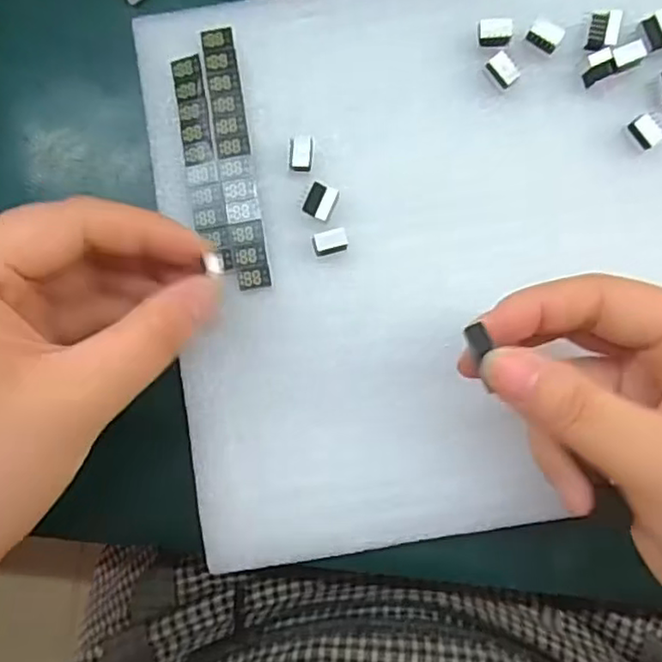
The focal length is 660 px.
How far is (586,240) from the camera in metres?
0.244

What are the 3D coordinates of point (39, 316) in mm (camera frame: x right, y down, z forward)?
(-90, -5, 205)

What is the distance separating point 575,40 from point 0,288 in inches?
8.36

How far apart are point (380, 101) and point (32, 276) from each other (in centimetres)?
14.4

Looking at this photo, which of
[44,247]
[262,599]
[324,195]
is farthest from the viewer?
[262,599]

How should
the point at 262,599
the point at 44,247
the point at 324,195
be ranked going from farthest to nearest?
the point at 262,599, the point at 324,195, the point at 44,247

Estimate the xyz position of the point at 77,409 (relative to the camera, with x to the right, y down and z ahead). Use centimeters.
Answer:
(-7.0, 2.2, 18.3)

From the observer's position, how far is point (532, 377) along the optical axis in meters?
0.184

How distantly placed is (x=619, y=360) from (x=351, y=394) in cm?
9.3

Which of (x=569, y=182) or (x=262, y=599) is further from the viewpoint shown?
(x=262, y=599)

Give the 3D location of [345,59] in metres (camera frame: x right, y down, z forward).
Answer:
(0.006, -0.104, 0.251)

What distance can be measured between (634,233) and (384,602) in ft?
0.667

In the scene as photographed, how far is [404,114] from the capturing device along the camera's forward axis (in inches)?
9.85

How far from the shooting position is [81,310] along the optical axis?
0.213 m

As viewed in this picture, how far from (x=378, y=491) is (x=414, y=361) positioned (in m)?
0.050

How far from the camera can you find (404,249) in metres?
0.250

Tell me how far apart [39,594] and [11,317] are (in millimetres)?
703

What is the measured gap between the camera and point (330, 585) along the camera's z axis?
0.342 meters

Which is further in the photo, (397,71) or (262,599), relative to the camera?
(262,599)

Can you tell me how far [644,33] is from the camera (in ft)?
0.780

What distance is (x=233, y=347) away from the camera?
9.66 inches

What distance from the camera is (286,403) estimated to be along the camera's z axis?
24.5cm

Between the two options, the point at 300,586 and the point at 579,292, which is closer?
the point at 579,292
